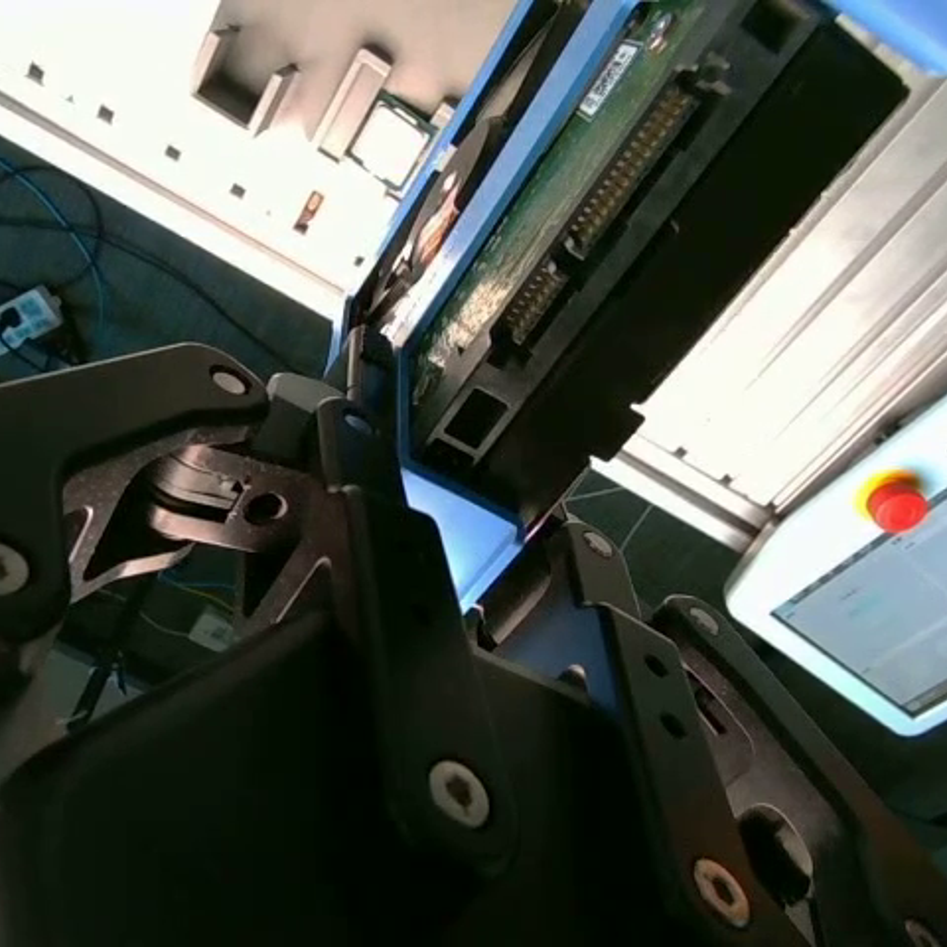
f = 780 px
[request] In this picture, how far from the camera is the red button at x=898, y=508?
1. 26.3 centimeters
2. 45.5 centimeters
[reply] 2
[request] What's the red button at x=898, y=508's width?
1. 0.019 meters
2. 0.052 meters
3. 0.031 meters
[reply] 3
